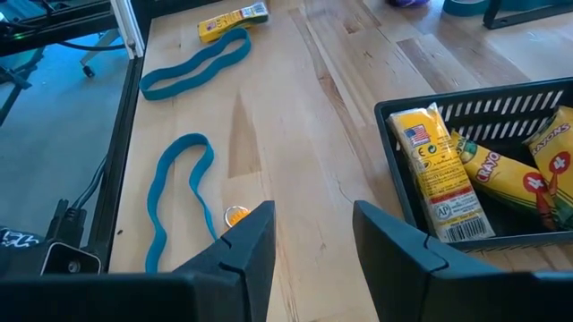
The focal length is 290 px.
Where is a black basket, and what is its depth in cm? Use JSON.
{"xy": [496, 114], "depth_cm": 21.7}
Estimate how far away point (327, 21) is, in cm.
39.1
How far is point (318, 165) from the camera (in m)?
0.25
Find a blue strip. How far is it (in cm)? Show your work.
Pixel: (167, 72)
Edge pixels: (143, 95), (249, 40)
Size in the image = sqrt((249 - 143)^2 + (95 - 40)^2) = 119 px
Physical size: about 14.5 cm
Distance = focal length * physical size / size in the image = 290 * 14.5 / 119 = 35.3 cm
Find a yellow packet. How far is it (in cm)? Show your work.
Pixel: (457, 215)
Edge pixels: (419, 185), (462, 165)
Size in the image = sqrt((462 - 419)^2 + (185 - 165)^2) = 47 px
Physical size: about 3.1 cm
Distance = focal length * physical size / size in the image = 290 * 3.1 / 47 = 19.1 cm
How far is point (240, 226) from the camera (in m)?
0.08
